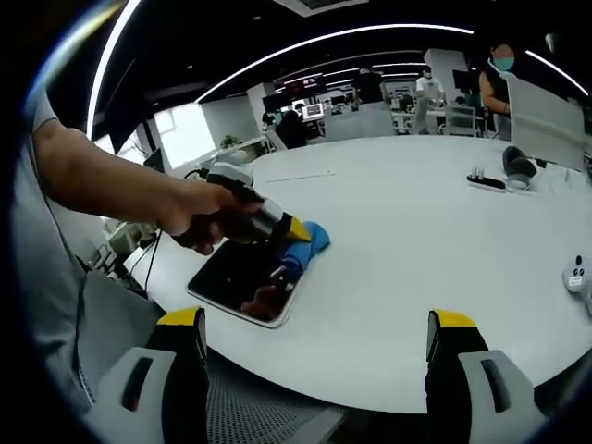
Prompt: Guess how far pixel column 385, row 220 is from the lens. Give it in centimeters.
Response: 34.4 cm.

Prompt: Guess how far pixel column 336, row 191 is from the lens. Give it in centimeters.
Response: 50.2 cm.

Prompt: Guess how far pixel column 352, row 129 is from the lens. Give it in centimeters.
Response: 119.1 cm.

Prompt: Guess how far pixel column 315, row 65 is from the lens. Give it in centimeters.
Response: 388.6 cm.

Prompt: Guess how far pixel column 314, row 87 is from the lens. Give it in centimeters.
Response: 263.4 cm.

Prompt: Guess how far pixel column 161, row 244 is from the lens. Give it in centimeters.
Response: 54.2 cm.

